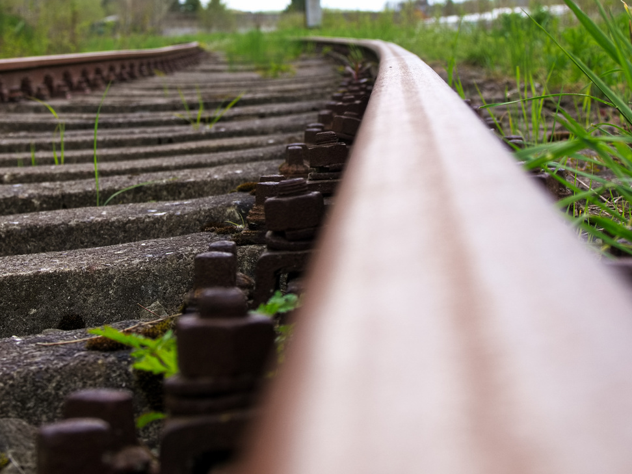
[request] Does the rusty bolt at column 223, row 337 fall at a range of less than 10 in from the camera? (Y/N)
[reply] N
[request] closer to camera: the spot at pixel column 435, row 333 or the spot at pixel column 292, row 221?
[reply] spot at pixel column 435, row 333
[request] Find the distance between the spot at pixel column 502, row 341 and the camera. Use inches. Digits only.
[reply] 15.4
